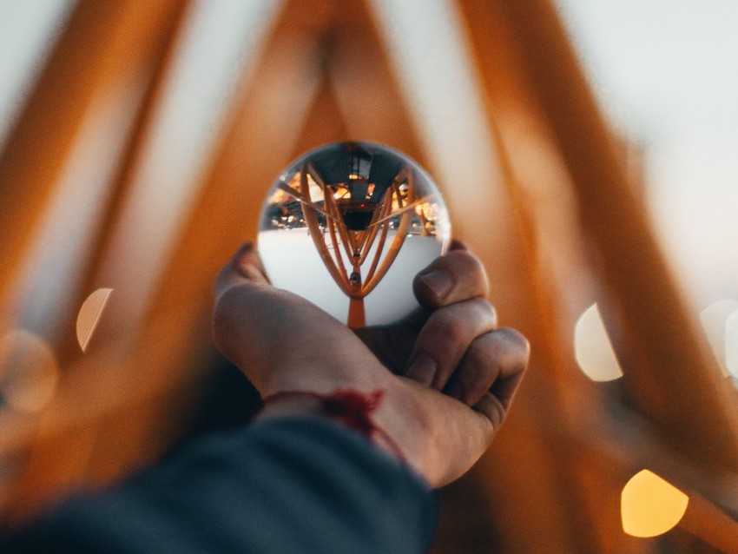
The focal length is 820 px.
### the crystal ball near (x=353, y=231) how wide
3 inches.

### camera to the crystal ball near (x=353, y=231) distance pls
13 inches.

